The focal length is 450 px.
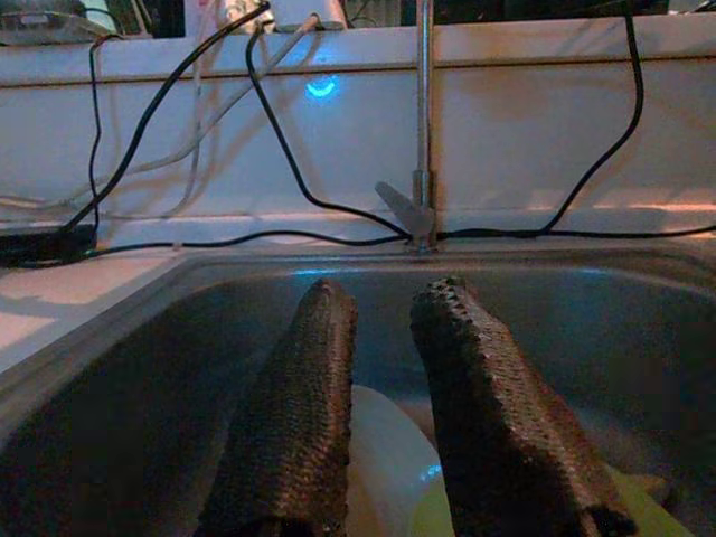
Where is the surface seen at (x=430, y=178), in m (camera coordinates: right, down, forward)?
(0.077, -0.090, 0.480)

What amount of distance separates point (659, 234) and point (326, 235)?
0.387 meters

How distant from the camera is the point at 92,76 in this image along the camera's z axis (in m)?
0.487

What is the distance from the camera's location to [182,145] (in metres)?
0.514

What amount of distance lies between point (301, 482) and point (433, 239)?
455 millimetres

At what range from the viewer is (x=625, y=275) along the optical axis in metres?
0.425

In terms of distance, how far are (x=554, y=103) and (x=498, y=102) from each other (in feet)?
0.199

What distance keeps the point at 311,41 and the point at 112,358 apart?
35.6 cm

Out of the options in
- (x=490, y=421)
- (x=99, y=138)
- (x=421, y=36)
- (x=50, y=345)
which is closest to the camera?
(x=490, y=421)

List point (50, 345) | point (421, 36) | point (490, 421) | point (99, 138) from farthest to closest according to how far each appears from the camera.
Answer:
point (99, 138) → point (421, 36) → point (50, 345) → point (490, 421)

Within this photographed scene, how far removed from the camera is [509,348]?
0.236ft

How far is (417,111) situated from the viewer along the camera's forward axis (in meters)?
0.462

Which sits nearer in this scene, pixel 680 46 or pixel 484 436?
pixel 484 436

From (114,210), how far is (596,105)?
575 millimetres

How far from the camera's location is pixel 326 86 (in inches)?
19.14

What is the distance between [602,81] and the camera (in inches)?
18.70

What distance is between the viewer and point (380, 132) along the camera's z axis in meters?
0.499

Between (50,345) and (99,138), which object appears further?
(99,138)

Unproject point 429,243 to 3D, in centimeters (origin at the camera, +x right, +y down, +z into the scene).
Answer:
(7.8, -2.1, 49.7)

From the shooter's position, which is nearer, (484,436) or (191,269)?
(484,436)

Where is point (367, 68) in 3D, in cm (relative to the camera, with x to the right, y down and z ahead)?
(1.0, -20.6, 47.6)

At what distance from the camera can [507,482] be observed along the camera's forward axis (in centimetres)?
6.0

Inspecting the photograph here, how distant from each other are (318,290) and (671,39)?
535 mm
